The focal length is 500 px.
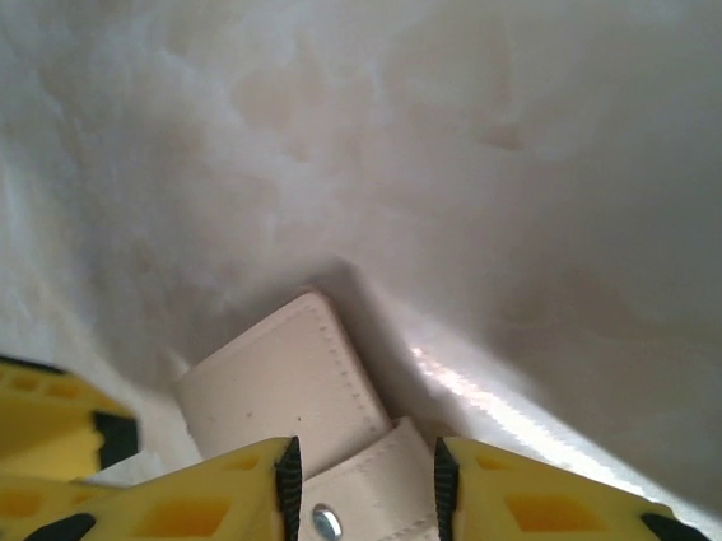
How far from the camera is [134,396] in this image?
0.700ft

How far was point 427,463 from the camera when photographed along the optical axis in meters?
0.112

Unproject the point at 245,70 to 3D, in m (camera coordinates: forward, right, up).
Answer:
(0.139, -0.032, 0.055)

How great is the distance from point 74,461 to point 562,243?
0.172 metres

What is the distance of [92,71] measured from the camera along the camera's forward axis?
0.616ft

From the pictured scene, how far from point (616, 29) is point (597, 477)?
8.3 centimetres

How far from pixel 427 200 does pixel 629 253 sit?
1.66 inches

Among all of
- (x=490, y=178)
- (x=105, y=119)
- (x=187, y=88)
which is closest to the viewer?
(x=490, y=178)

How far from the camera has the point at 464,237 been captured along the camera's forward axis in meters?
0.107

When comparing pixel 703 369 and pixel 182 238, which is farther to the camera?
pixel 182 238

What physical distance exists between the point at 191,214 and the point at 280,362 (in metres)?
0.066

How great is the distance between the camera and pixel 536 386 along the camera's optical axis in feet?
0.338

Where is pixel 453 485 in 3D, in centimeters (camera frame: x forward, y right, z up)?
(8.2, 1.5, -3.6)

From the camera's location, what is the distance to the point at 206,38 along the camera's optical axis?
14.6 cm

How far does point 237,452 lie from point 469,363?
5.4cm

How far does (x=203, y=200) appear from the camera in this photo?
6.31 inches

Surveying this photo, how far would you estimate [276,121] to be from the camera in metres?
0.135

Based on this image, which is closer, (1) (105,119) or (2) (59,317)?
(1) (105,119)

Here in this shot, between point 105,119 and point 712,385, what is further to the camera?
point 105,119

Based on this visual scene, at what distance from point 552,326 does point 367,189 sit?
0.052m

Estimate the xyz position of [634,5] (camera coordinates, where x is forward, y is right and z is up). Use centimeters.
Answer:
(8.1, 4.5, 4.4)

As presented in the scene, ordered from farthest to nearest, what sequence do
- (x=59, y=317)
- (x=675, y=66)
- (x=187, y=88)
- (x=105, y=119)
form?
(x=59, y=317) > (x=105, y=119) > (x=187, y=88) > (x=675, y=66)

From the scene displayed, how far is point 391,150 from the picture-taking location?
11.5 cm
